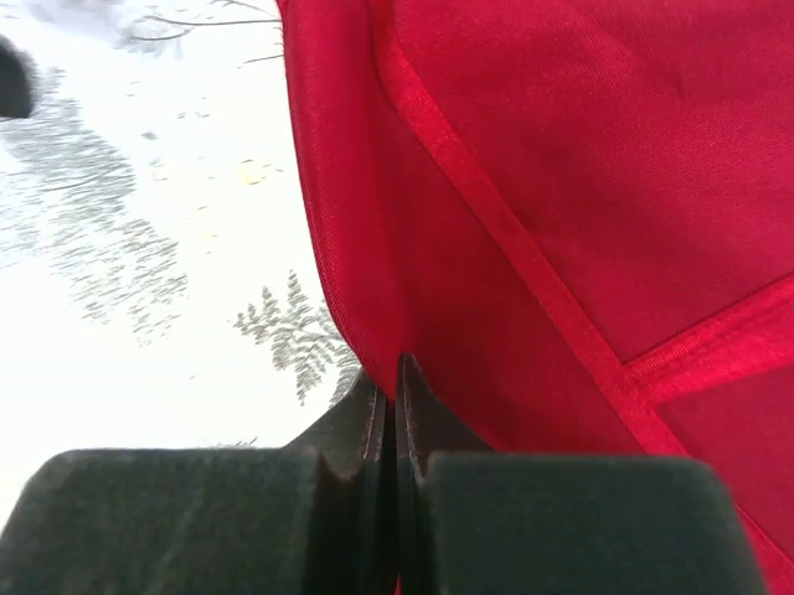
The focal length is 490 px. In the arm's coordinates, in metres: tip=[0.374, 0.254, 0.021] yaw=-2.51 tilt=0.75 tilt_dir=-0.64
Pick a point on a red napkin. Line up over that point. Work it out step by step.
Red napkin: pixel (550, 182)
Going straight down, the gripper lands at: (397, 360)
Gap right in the image ≈ 0.044 m
Gap up in the image ≈ 0.053 m
Image right, in the arm's axes = (cos(yaw), sin(yaw)) = (cos(-2.51), sin(-2.51)) = (-0.807, -0.590)
Image up, in the arm's axes = (-sin(yaw), cos(yaw)) = (0.590, -0.807)
Move = gap right * image right + gap up * image up = 0.044 * (-0.807, -0.590) + 0.053 * (0.590, -0.807) = (-0.004, -0.069) m
New position = tip + move = (0.374, 0.254) + (-0.004, -0.069) = (0.370, 0.185) m
Length of the move = sqrt((-0.004)^2 + (-0.069)^2) = 0.069 m
Lined up before moving (within 0.02 m)? 0.069 >= 0.02, so no
